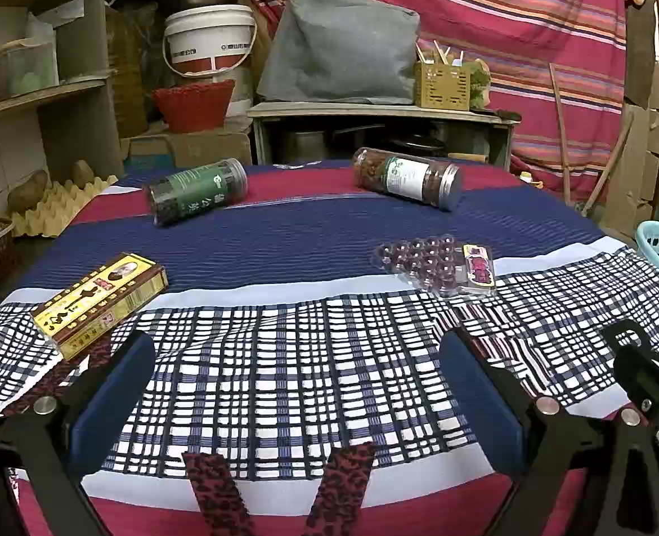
What's the camera's distance to the brown jar at (x=404, y=177)? A rough figure will do.
429 mm
Camera-to-yellow box at (x=101, y=304) range? A rough figure will do.
233 mm
What's the camera depth reading for the blister tray at (x=436, y=262)? A rough figure will do.
307 mm
which one is more distant the green jar at (x=197, y=190) or the table at (x=295, y=513)
The green jar
